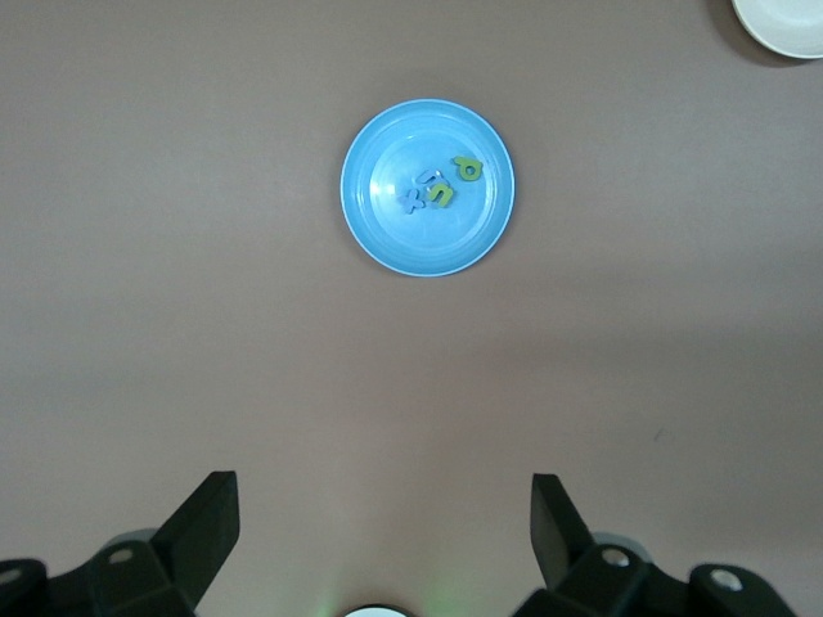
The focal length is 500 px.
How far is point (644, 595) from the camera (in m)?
0.097
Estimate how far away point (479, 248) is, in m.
0.587
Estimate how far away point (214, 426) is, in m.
0.658
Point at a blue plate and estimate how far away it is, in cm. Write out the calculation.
Pixel: (427, 183)
Edge pixels: (427, 99), (427, 275)
Size in the image = 275 - 99 = 176 px
Actual size ≈ 19.8 cm
Depth = focal length * actual size / size in the image = 500 * 19.8 / 176 = 56.2 cm
